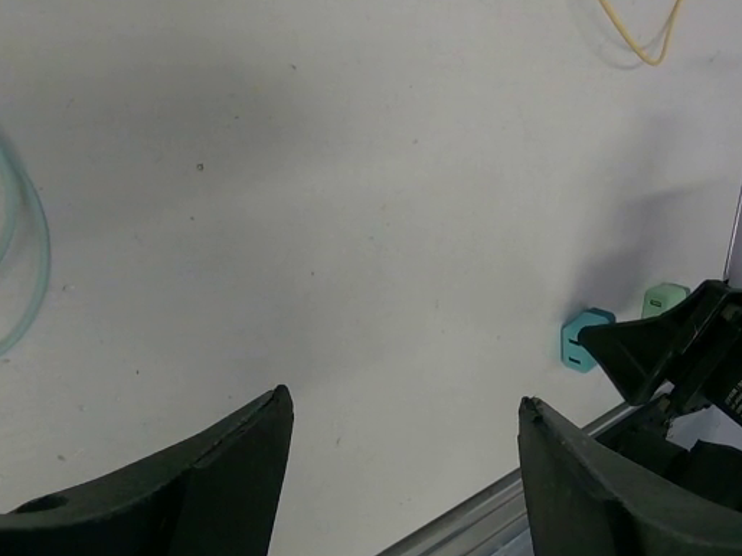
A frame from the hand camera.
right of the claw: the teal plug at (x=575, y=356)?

yep

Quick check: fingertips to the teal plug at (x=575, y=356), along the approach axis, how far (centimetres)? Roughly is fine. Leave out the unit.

22

